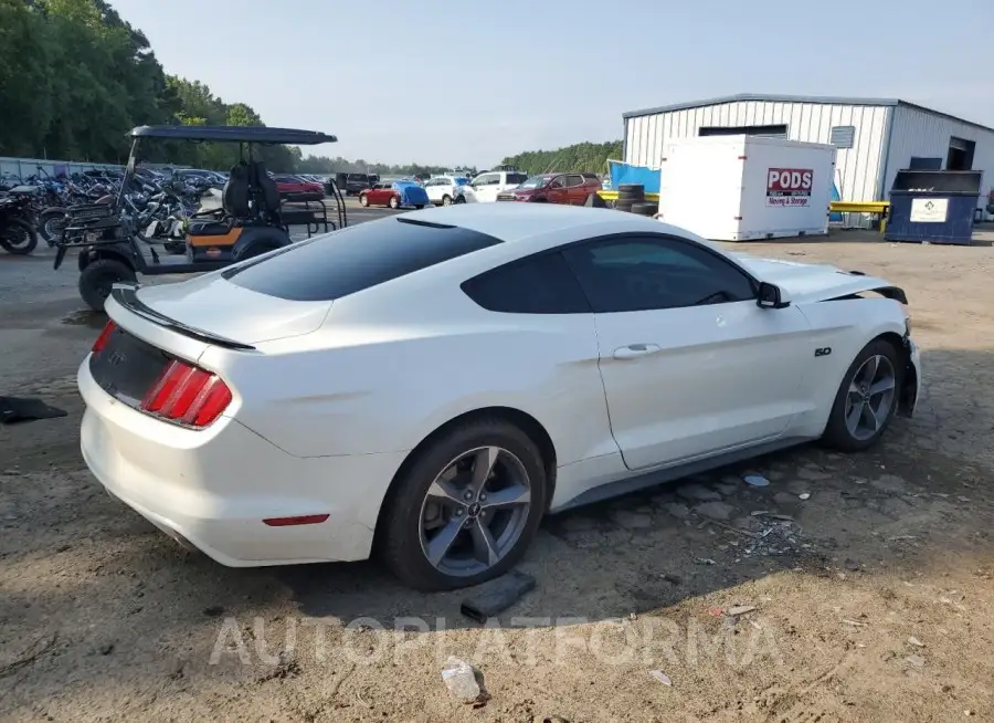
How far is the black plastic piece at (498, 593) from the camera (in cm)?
295.9
